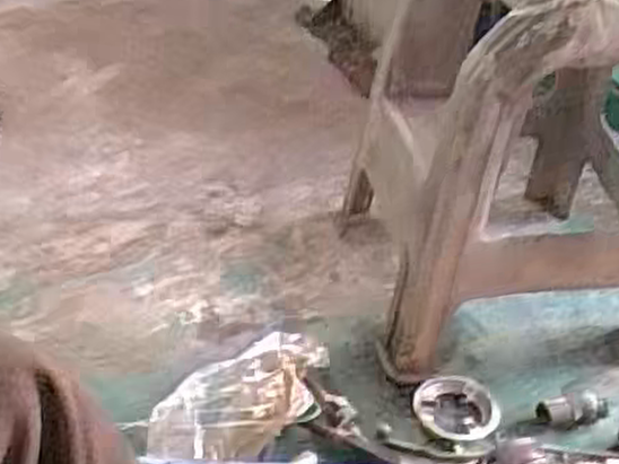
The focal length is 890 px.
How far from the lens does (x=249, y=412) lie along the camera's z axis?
1219 mm

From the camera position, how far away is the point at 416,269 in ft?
4.348

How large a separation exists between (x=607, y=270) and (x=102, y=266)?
31.60 inches

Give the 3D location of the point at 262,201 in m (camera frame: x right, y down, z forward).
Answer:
(-0.090, -0.059, 1.733)

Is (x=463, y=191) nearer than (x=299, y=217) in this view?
Yes

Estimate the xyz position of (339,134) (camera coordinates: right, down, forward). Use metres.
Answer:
(0.064, -0.206, 1.899)

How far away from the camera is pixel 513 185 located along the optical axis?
176.4 centimetres

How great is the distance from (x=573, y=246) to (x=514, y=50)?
1.002ft

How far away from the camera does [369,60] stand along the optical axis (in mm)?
2020

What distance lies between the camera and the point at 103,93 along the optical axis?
6.348ft

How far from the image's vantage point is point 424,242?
1300mm

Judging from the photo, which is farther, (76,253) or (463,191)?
(76,253)

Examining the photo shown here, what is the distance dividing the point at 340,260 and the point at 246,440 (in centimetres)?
45.1

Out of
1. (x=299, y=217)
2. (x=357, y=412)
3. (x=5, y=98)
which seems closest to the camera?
(x=357, y=412)

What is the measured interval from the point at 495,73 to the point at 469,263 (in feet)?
0.898

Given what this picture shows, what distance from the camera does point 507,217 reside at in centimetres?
178.2

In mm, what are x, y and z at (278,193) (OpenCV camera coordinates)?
(-61, -75, 1760)

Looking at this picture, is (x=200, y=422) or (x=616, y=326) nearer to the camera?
(x=200, y=422)

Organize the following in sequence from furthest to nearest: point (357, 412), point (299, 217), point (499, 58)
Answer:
point (299, 217), point (357, 412), point (499, 58)

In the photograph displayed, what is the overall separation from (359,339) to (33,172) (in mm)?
725

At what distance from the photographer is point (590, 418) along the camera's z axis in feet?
4.305

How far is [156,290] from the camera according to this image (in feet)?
4.752

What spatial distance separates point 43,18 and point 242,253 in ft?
2.891
